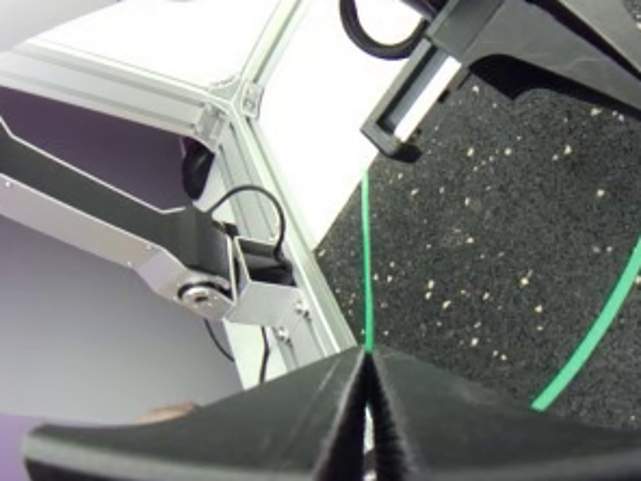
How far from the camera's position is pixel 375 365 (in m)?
0.09

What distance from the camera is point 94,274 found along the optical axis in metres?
1.50

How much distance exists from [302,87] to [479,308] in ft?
1.38

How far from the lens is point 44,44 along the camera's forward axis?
0.60m

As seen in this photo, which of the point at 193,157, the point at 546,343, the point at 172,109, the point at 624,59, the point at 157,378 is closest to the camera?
the point at 624,59

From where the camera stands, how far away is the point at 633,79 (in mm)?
124

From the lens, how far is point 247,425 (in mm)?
56

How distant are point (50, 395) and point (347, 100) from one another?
1252 mm

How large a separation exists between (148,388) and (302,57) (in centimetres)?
117.9

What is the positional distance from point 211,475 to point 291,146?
60.8 centimetres

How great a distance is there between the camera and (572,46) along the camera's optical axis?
0.436 feet

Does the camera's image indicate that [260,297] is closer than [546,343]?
No

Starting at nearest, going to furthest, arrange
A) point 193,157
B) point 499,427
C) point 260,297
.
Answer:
point 499,427, point 260,297, point 193,157

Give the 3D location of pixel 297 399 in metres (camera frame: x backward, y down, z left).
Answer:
(-0.069, 0.023, 0.004)

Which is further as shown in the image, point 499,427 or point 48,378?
point 48,378

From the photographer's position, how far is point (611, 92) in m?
0.13

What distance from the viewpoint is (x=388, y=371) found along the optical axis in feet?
0.28

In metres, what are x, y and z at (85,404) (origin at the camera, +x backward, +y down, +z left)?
(-1.300, 0.486, 0.711)

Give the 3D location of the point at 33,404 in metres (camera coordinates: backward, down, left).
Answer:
(-1.202, 0.473, 0.844)

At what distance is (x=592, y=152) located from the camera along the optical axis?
27.2cm

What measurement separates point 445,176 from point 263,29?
47.0 cm

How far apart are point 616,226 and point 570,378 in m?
0.09
